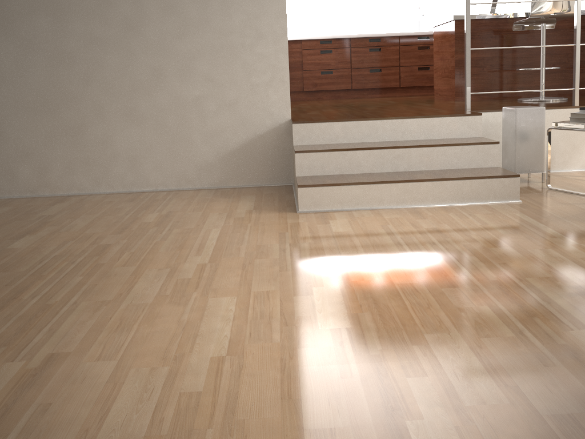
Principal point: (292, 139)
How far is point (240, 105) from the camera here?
3361mm

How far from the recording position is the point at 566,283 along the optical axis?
1.65m

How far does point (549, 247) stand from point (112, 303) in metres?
1.66

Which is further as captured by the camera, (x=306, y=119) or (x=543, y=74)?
(x=543, y=74)

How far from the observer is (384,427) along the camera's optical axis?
3.32 ft

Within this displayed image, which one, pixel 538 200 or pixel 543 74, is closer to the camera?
pixel 538 200

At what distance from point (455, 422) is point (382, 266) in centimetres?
87

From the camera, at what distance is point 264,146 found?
3.40 metres

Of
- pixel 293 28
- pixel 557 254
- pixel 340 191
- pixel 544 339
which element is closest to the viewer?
pixel 544 339

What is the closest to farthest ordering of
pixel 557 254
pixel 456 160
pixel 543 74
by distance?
1. pixel 557 254
2. pixel 456 160
3. pixel 543 74

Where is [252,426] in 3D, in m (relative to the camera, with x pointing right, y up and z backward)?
(-0.08, -0.59, -1.03)

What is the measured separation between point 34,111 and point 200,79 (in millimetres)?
1124

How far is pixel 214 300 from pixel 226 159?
5.95 ft

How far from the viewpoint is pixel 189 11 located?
129 inches

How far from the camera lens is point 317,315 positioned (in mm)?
1506

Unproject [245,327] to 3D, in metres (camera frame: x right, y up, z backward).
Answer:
(-0.14, -0.54, -1.45)

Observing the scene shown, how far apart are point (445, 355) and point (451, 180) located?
155 cm

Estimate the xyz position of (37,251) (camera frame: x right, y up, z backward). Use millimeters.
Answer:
(-1130, -498, -2216)

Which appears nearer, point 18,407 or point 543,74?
point 18,407

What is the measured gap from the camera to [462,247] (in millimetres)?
2044

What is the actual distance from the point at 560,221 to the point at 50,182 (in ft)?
10.1

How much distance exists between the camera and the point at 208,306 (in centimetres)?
159

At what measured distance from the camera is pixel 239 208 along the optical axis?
284 cm
